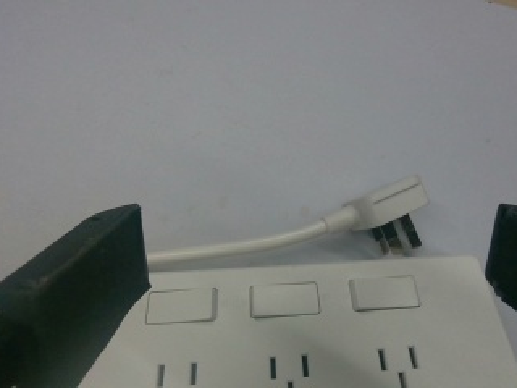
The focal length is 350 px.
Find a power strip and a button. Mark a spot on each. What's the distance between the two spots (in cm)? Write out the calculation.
Power strip: pixel (377, 324), depth ≈ 14.6 cm
Button: pixel (278, 299), depth ≈ 15.1 cm
Offset in the image plane ≈ 4.2 cm
Depth offset = 15.1 - 14.6 = 0.5 cm
Straight-line distance = √(offset in the image plane² + depth offset²) = √(4.2² + 0.5²) = 4.2 cm
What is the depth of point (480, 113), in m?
0.248
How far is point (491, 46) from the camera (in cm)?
29.0
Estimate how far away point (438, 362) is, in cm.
13.8
